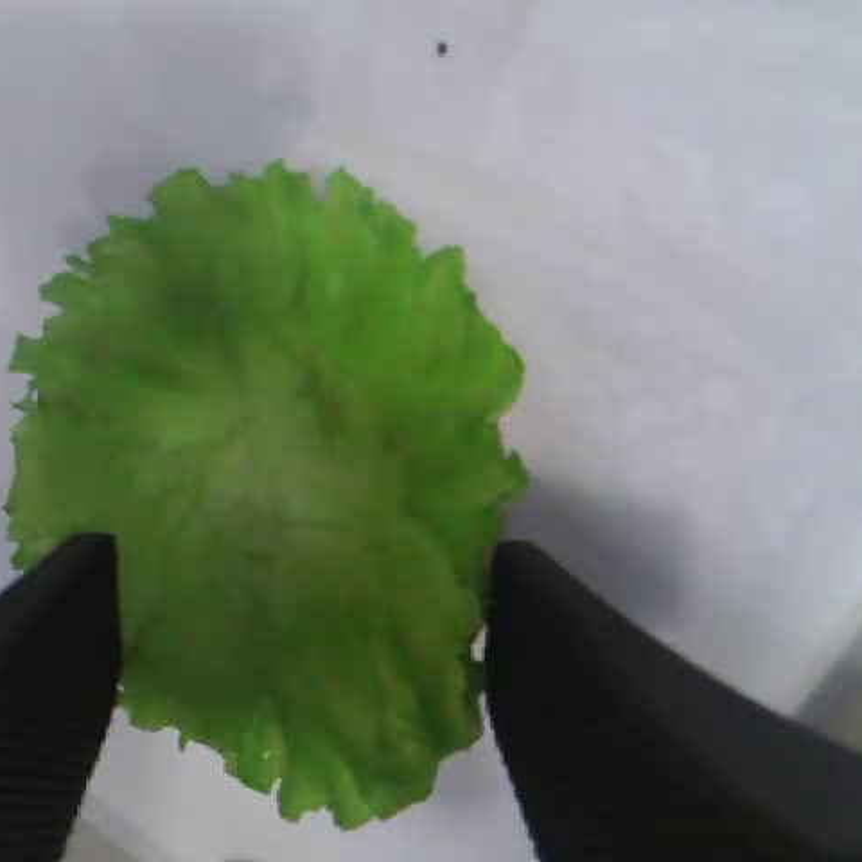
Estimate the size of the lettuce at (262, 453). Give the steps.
Physical size ≈ 9.9 cm
Endpoints: (210, 745), (312, 180)
Size in pixels = √((312 − 210)² + (745 − 180)²) = 574 px
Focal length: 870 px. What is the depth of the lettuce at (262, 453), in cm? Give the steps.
Distance = focal length × physical size / size in pixels = 870 × 9.9 / 574 = 15.0 cm
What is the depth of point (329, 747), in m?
0.141
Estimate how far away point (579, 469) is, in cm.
16.0
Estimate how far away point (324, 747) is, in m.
0.141
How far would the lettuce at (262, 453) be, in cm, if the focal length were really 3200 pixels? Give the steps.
Distance = focal length × physical size / size in pixels = 3200 × 9.9 / 574 = 55.2 cm
